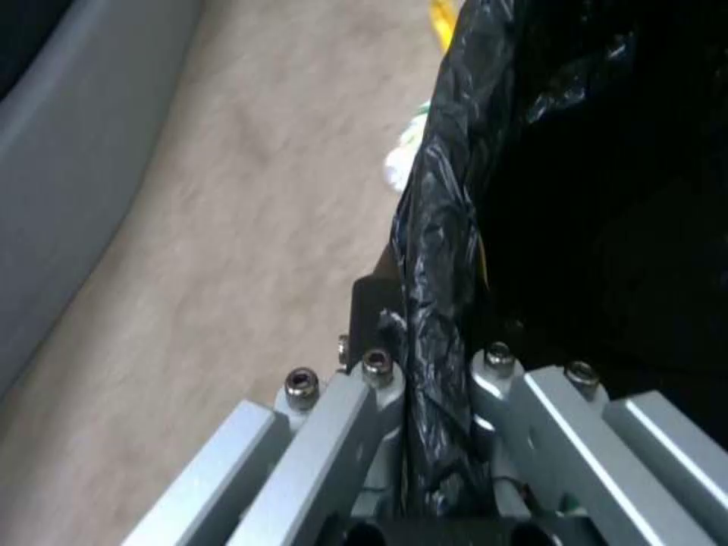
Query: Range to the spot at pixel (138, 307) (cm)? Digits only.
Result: 53
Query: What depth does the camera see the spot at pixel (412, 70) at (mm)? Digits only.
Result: 616
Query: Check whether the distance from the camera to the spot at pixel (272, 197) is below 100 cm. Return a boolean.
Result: True
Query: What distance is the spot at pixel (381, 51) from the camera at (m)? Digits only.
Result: 0.66
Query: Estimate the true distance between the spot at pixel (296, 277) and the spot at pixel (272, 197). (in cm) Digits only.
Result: 12
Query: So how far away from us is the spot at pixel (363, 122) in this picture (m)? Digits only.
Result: 0.59
